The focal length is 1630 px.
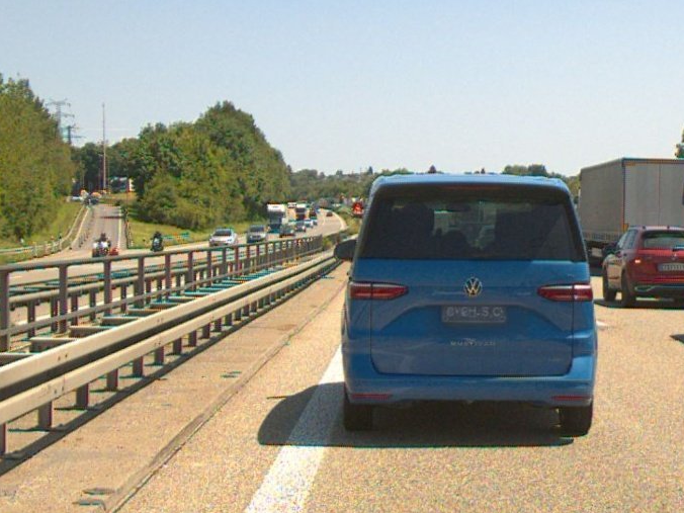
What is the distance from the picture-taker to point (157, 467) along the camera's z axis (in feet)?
33.8

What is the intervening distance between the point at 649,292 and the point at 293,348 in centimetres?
1468

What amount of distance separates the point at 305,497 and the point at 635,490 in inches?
76.3

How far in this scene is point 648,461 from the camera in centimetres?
1072

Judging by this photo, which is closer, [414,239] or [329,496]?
[329,496]

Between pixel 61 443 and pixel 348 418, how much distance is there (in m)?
2.94

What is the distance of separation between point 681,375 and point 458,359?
614 cm

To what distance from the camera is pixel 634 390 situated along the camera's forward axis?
15.3 meters

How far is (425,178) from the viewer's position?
37.3 ft

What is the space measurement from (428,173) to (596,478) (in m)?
2.65

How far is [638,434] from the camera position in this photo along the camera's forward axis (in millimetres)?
12155

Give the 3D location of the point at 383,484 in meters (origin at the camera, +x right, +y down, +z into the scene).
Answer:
(0.25, 1.28, 9.62)

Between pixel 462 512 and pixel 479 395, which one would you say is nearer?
pixel 462 512

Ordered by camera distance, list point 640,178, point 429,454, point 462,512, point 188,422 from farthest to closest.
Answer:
point 640,178 → point 188,422 → point 429,454 → point 462,512

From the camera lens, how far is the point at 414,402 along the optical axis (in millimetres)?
11394

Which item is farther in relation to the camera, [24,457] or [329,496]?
[24,457]

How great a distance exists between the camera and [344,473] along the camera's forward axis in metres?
10.1

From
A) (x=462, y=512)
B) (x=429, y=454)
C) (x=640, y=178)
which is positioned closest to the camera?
(x=462, y=512)

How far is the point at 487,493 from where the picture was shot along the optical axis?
9.30 meters

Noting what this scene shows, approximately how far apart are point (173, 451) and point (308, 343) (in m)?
10.1

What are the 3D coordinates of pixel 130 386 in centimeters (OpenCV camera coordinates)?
(-182, 107, 1431)

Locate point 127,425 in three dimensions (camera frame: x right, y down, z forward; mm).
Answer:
(-1520, 1145, 11798)

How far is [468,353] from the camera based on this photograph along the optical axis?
11326 millimetres
